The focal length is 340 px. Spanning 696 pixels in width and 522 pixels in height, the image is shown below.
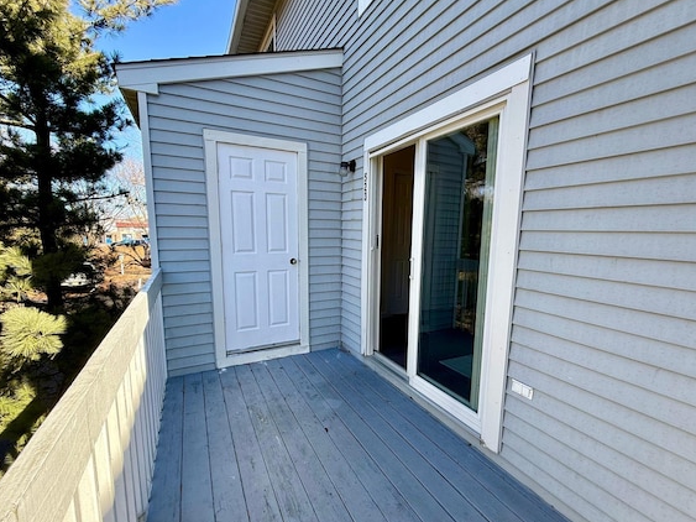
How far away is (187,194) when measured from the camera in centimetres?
304

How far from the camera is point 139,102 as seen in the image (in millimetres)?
2817

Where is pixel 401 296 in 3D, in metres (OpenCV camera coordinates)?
(0.83, 0.55, 5.17)

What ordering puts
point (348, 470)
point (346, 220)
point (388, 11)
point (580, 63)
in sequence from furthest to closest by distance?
1. point (346, 220)
2. point (388, 11)
3. point (348, 470)
4. point (580, 63)

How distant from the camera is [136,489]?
1464 mm

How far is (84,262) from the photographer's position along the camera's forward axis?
14.6 feet

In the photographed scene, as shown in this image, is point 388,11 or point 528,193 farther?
point 388,11

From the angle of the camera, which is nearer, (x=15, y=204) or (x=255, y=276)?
(x=255, y=276)

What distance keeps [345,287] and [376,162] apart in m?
1.35

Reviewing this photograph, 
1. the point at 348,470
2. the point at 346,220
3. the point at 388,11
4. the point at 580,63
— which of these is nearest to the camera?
the point at 580,63

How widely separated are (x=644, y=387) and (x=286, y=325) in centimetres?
293

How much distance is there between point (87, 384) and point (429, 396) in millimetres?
2207

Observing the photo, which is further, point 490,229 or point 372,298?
point 372,298

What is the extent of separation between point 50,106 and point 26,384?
10.4 ft

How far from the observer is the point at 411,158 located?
5.04 meters

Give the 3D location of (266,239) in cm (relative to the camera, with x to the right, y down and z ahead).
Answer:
(-80, -21, 339)

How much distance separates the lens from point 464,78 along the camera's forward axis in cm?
211

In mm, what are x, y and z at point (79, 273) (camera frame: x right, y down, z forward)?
(-3405, 176, 4439)

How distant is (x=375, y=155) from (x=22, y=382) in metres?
4.34

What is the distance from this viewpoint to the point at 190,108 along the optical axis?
9.87 ft

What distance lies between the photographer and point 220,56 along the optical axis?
3006 millimetres

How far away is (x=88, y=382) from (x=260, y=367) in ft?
8.12

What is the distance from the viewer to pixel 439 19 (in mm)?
2306
